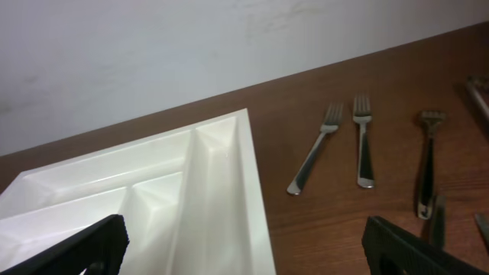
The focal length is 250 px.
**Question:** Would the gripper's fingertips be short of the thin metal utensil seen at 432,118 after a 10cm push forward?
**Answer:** yep

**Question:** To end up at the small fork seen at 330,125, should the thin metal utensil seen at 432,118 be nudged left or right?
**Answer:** left

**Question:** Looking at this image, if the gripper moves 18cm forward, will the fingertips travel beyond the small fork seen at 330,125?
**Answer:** nope

